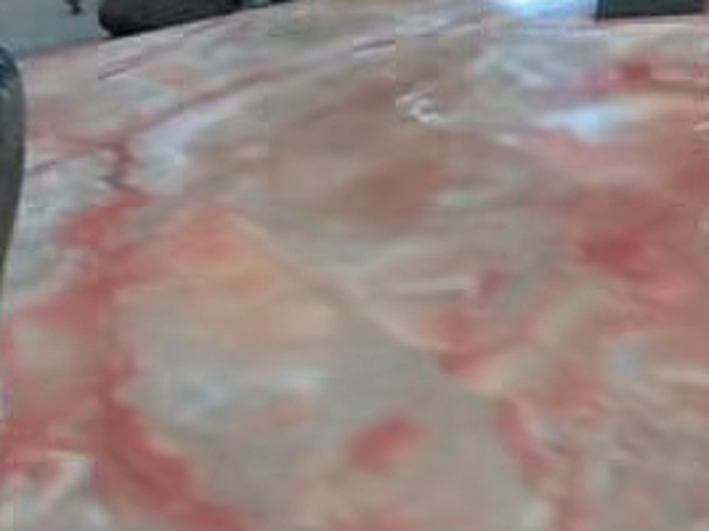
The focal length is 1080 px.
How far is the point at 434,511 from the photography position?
0.306 m

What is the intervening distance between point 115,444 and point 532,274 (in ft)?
0.531

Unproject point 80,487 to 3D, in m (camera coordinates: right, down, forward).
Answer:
(-0.088, 0.071, 0.349)

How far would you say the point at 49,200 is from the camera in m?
0.591

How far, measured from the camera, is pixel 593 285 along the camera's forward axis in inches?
15.35

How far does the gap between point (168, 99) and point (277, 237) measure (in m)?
0.275

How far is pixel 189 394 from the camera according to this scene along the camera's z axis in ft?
1.259

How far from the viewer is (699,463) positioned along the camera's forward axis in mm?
302

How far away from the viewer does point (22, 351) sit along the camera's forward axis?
43.9 centimetres

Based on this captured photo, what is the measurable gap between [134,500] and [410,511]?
0.290ft

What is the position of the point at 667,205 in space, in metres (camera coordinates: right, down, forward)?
(0.122, -0.025, 0.432)

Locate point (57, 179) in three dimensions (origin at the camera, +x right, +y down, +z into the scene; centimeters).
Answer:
(-17.6, -5.1, 62.2)

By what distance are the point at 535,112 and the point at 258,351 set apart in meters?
0.223

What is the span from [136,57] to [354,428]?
22.51 inches

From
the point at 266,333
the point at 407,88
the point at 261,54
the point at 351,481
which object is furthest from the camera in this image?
the point at 261,54

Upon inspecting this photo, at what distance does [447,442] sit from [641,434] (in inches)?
2.17

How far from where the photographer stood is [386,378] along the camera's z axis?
0.367 meters

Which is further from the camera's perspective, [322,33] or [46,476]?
[322,33]

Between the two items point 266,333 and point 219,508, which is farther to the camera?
point 266,333

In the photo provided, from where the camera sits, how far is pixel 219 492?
0.331 meters

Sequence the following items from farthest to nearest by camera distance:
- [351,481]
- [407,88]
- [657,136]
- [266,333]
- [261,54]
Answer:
1. [261,54]
2. [407,88]
3. [657,136]
4. [266,333]
5. [351,481]

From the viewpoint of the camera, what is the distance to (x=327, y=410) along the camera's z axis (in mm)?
357
